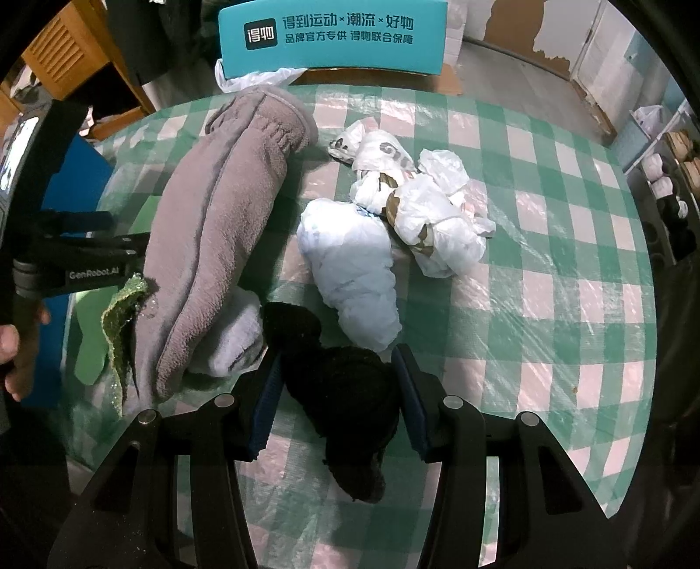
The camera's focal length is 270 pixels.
please estimate depth for the white sock at x=236, y=337
Use inches.
=> 5.6
Estimate the distance between the camera and the glittery green cloth at x=124, y=315. Use inches.
=> 4.2
what is distance of the black knitted sock at x=345, y=394 to the camera
Use inches.
=> 3.7
Can you tell me whether the grey mitten at x=218, y=210 or the spot at x=185, y=150 is closer to the camera?
=> grey mitten at x=218, y=210
Identify the one closer to the camera: the spot at x=371, y=209 or the spot at x=141, y=311.
=> spot at x=141, y=311
camera to the spot at x=535, y=348 distance pls
Use inches.
=> 5.9
Can you tell how far the spot at x=355, y=483 is from the camera? Use inches.
=> 3.4
